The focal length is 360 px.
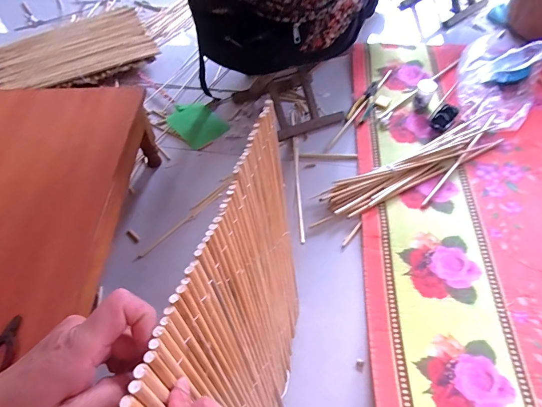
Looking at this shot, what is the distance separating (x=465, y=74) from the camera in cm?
107.0

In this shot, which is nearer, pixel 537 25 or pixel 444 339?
pixel 444 339

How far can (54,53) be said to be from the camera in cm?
140.6

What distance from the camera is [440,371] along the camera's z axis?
2.197 ft

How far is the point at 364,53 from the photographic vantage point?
1.253 m

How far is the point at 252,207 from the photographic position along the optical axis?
1.308 feet

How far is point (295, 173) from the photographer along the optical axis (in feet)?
3.224

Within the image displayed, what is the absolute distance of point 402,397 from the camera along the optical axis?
0.640 m

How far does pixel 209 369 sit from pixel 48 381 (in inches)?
5.23

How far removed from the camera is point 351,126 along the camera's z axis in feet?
3.531

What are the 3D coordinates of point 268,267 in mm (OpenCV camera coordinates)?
(-3, 84, 478)

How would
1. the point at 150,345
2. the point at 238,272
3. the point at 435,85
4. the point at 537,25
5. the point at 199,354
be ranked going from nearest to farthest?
the point at 150,345
the point at 199,354
the point at 238,272
the point at 435,85
the point at 537,25

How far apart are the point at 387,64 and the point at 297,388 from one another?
3.427 feet

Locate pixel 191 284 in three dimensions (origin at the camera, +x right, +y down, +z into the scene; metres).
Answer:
(-0.059, 0.060, 0.269)

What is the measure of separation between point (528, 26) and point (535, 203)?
0.756 metres

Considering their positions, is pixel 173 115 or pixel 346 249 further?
pixel 173 115

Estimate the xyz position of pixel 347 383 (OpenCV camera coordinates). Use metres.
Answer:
(0.143, 0.339, 0.680)

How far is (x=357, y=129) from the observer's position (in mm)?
1068

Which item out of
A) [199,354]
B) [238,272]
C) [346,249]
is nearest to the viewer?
[199,354]

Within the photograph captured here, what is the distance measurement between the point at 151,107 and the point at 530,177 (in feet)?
3.753

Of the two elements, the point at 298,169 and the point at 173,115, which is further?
the point at 173,115

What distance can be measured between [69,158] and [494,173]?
1.023 metres

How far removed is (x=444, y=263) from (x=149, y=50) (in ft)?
3.977
